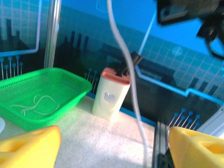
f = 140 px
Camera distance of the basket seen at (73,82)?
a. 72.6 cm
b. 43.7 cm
a
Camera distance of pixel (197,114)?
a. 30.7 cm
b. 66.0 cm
b
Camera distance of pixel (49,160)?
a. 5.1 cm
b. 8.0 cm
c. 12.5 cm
b
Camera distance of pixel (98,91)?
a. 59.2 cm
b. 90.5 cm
a
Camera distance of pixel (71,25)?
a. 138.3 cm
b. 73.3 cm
b
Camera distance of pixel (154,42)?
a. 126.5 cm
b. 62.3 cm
b
